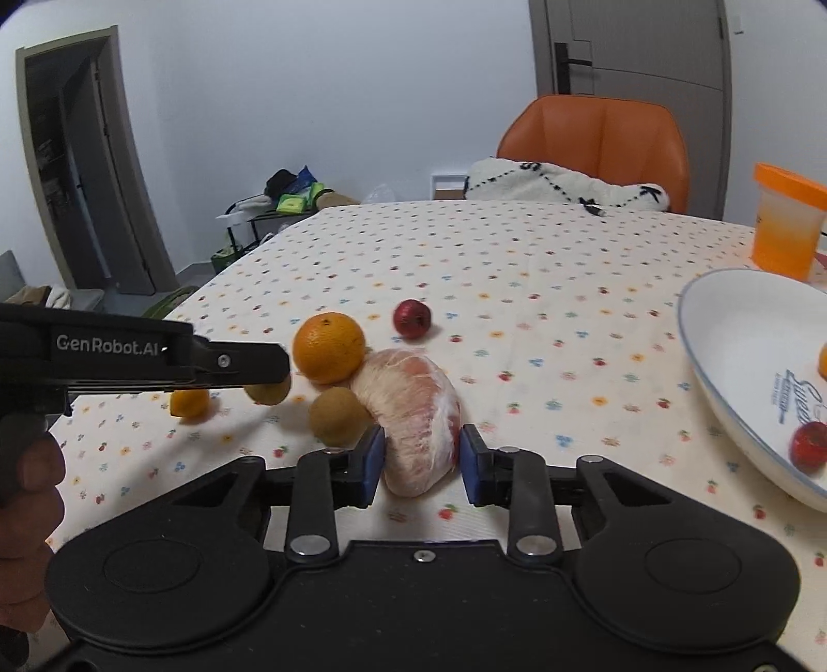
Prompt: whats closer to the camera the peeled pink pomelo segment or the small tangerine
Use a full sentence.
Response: Weighing the peeled pink pomelo segment against the small tangerine for camera distance, the nearer is the peeled pink pomelo segment.

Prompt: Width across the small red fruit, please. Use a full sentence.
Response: Width-wise, the small red fruit comes in at 24 millimetres.

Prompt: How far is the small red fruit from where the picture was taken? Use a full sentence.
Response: Seen from the camera, the small red fruit lies at a depth of 234 millimetres.

